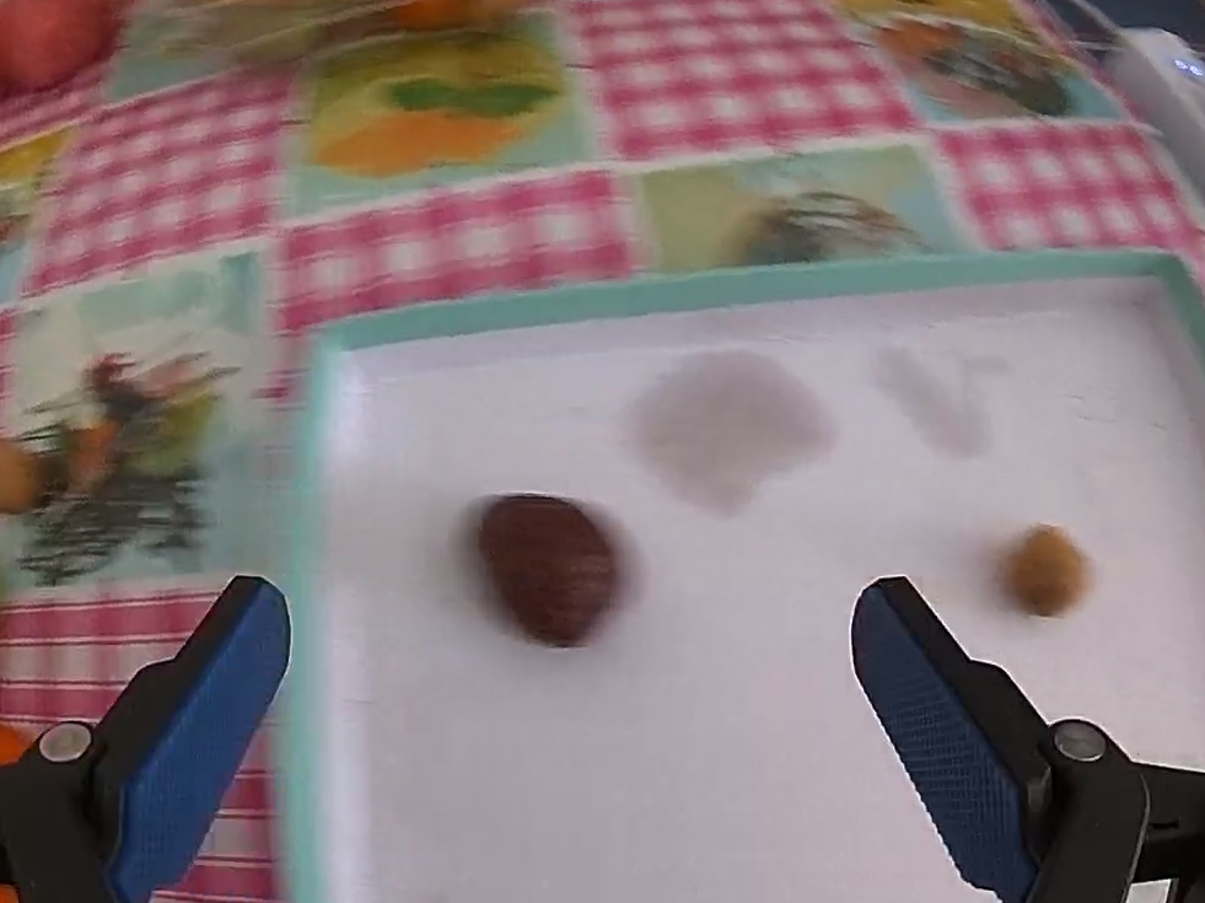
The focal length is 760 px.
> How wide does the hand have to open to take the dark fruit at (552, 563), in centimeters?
3.8 cm
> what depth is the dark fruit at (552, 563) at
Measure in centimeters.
17.1 cm
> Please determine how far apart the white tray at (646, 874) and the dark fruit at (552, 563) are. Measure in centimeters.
8.4 cm
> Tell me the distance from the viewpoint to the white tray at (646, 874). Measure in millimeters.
156 mm
